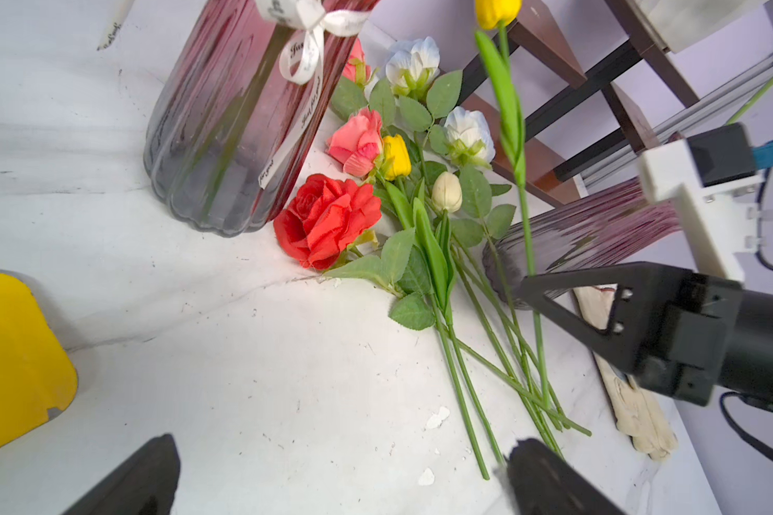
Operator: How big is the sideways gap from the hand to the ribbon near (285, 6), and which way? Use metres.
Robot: 0.015 m left.
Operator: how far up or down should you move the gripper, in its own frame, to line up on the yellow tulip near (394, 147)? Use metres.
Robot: 0.019 m up.
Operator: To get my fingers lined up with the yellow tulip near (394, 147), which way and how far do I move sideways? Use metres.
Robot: 0.048 m right.
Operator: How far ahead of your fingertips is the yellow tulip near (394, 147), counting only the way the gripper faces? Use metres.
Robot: 0.322 m.
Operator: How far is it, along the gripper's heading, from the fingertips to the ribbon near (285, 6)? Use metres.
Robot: 0.041 m.
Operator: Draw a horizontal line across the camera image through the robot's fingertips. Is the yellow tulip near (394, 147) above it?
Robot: Yes.
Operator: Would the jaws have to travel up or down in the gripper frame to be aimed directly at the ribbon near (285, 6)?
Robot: Up.
